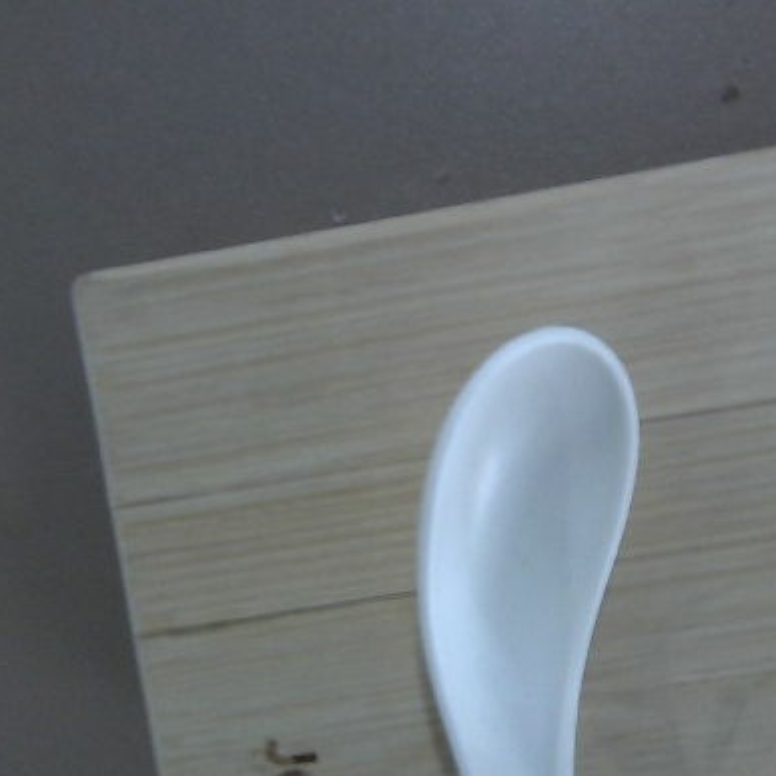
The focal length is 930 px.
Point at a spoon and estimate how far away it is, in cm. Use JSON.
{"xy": [532, 474], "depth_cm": 15.2}
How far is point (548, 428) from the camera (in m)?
0.15
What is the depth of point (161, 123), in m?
0.17
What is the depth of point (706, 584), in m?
0.16
